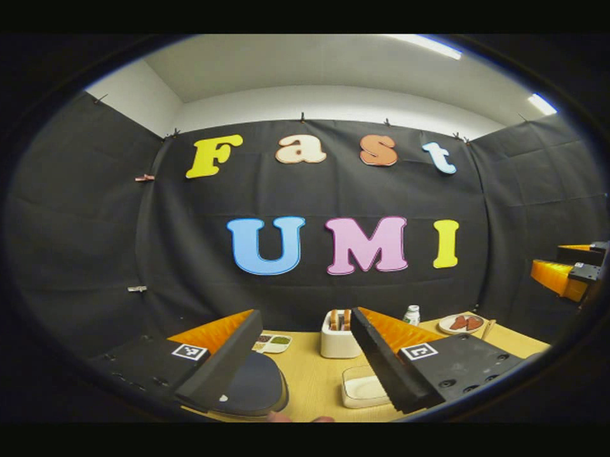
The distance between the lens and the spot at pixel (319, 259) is 84.0 centimeters.
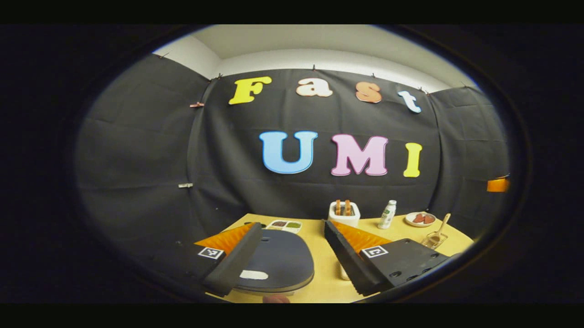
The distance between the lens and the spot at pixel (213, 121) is 85.4 centimeters.
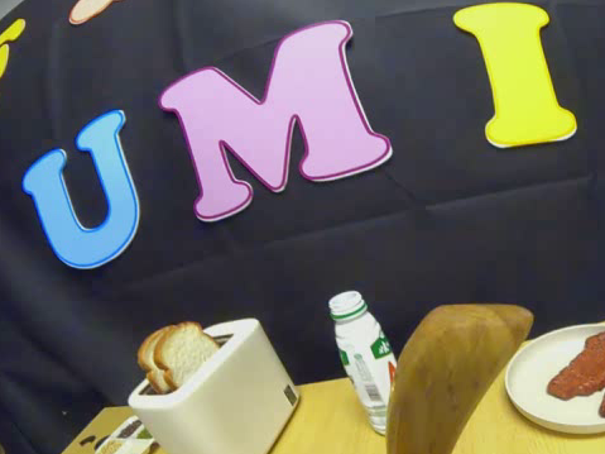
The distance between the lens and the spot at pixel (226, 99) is 69.4 centimeters.
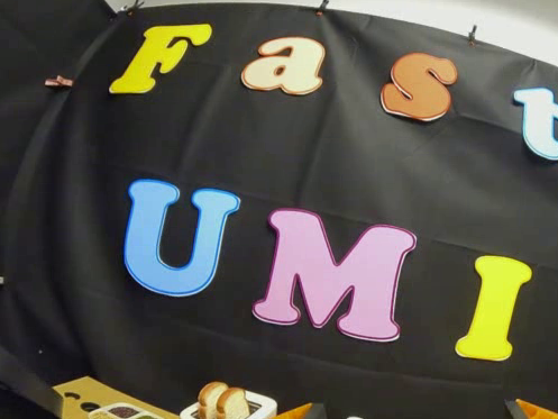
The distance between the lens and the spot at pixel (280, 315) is 86.1 centimeters.
